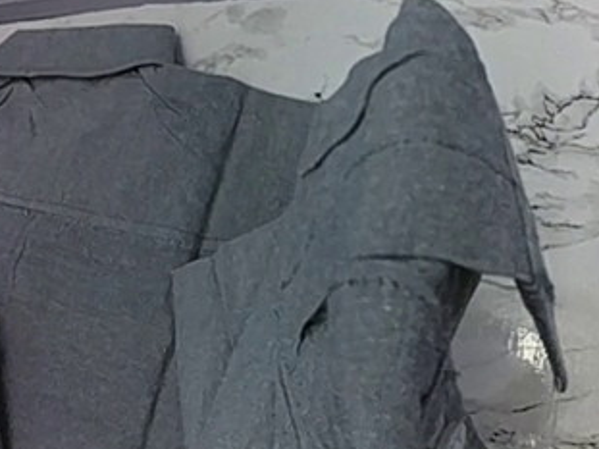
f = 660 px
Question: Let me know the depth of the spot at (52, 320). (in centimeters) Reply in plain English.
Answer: In this image, the depth of the spot at (52, 320) is roughly 34.0 cm.

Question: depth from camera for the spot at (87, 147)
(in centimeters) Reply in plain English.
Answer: Relative to the camera, the spot at (87, 147) sits at a depth of 36.6 cm.

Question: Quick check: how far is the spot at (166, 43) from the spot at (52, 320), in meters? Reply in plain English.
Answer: Straight-line distance, the spot at (166, 43) to the spot at (52, 320): 0.173 m.

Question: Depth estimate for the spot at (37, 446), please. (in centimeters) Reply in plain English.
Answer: The depth of the spot at (37, 446) is 31.7 cm.

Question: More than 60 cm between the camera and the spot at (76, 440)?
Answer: No.

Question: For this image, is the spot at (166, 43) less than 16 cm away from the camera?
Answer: No.

